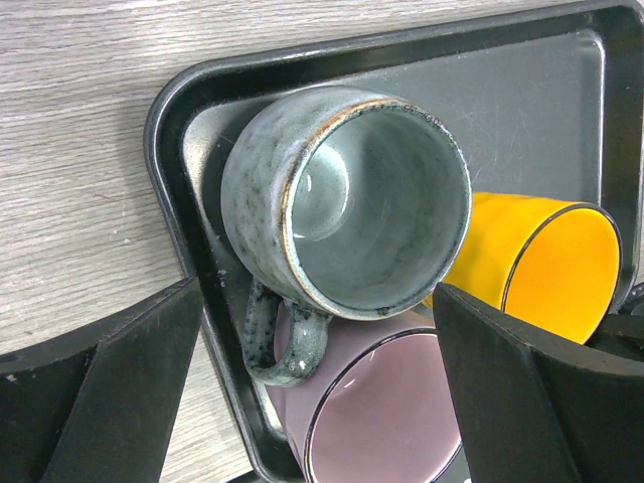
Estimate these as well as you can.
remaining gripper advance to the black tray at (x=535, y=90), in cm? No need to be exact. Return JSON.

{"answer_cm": 17}

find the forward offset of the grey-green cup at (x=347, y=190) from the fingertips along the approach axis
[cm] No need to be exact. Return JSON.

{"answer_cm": 8}

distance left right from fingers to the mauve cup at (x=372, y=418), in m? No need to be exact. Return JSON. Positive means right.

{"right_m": 0.03}

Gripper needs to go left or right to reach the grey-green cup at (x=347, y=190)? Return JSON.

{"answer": "right"}

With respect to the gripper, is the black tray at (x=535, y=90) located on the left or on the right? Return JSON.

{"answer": "right"}

